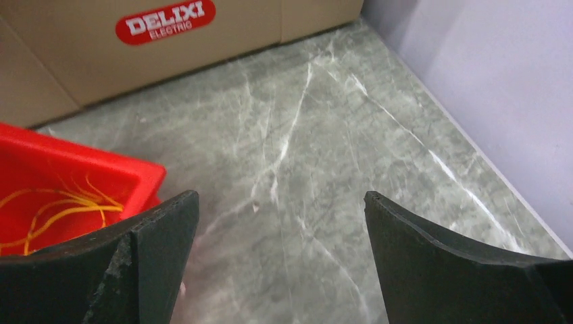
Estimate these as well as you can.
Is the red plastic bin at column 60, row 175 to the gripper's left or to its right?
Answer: left
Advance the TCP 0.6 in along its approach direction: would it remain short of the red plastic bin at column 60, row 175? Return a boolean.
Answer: True
